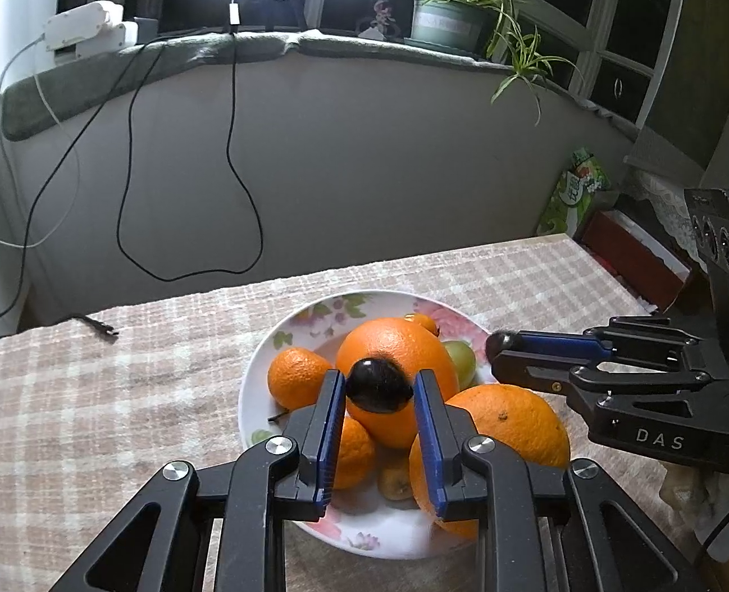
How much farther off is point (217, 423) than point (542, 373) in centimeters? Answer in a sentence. Point (217, 423) is farther by 4.6 cm.
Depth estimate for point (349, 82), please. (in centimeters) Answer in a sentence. That's 43.4 cm.
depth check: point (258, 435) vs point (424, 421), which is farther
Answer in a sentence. I'd go with point (258, 435).
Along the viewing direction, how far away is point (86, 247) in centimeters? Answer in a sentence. It's 40.3 cm away.
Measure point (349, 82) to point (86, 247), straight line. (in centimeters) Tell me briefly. Somewhere around 47.0 cm.
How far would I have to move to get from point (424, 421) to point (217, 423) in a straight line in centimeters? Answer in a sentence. I get 15.4 cm.
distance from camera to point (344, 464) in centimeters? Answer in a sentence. It's 14.8 cm away.
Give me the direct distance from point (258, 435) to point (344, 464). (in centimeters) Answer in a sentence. I'd say 5.0 cm.
